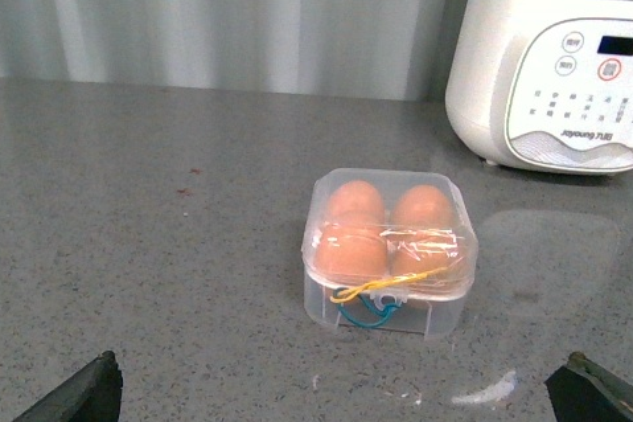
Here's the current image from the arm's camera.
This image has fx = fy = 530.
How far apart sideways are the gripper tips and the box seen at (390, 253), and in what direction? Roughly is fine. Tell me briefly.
5cm to the right or so.

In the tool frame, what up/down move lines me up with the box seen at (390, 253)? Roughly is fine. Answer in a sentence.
Go 7cm down.

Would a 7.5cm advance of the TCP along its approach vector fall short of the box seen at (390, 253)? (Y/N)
Y

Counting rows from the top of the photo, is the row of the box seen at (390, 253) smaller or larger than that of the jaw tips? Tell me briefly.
The row number is smaller for the box seen at (390, 253).

